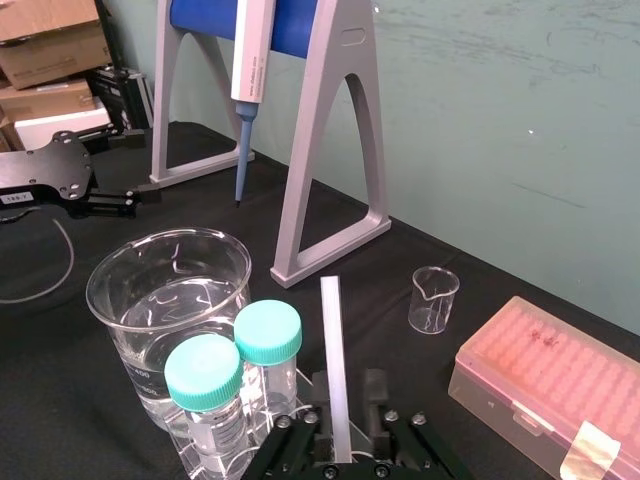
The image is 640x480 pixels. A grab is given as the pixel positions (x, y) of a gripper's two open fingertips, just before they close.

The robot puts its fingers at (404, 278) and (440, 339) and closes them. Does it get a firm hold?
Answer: Yes

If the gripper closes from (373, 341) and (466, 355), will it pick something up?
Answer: No

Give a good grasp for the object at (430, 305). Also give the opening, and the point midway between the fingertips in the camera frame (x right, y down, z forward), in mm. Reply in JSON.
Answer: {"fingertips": [[396, 297], [464, 315]], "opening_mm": 60, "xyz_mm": [95, 54, 355]}

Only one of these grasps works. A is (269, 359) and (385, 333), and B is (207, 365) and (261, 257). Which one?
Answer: A

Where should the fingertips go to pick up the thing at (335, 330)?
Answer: [[295, 353], [365, 351]]

